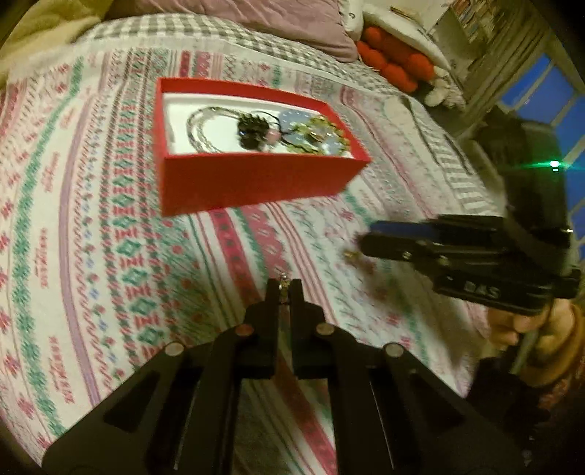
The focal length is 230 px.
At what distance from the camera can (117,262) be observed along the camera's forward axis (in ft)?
0.346

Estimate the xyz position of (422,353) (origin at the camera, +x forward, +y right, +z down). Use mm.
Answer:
(174, 143, 127)

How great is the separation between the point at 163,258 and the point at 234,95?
0.146 meters

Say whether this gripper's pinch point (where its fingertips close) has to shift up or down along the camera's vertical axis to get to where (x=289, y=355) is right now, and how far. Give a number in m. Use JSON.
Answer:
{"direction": "down", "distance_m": 0.046}

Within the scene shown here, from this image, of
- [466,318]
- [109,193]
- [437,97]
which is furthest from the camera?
[437,97]

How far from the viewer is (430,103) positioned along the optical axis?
0.783m

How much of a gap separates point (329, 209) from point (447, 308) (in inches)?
8.18

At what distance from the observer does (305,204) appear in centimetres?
20.2

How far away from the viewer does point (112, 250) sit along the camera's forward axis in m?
0.106

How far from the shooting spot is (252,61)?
0.276 meters

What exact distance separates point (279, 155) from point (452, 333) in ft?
0.962

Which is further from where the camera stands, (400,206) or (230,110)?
(400,206)

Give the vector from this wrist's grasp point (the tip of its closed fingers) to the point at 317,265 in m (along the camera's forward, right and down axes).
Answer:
(0.044, 0.027, -0.007)

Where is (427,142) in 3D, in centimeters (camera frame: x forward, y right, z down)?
(47.9, 38.5, -23.5)

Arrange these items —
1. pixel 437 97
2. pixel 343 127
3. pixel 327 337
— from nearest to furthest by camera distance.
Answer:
pixel 327 337 → pixel 343 127 → pixel 437 97

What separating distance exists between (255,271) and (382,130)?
40.5 cm

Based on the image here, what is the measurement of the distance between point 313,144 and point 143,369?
205mm

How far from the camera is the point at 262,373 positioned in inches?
2.62

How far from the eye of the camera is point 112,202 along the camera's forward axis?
4.63 inches

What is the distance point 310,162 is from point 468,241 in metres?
0.142

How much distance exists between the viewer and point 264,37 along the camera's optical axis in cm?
34.5

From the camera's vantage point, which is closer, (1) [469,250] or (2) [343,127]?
(1) [469,250]

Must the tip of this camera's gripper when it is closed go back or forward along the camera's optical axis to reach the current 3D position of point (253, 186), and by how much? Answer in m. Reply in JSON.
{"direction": "forward", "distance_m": 0.022}

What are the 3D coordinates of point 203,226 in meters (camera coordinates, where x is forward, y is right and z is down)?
(0.147, -0.054, -0.002)

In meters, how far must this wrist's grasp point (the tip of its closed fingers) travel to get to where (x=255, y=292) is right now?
0.021

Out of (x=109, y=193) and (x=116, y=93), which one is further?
(x=116, y=93)

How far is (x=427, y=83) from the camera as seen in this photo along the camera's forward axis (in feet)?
2.491
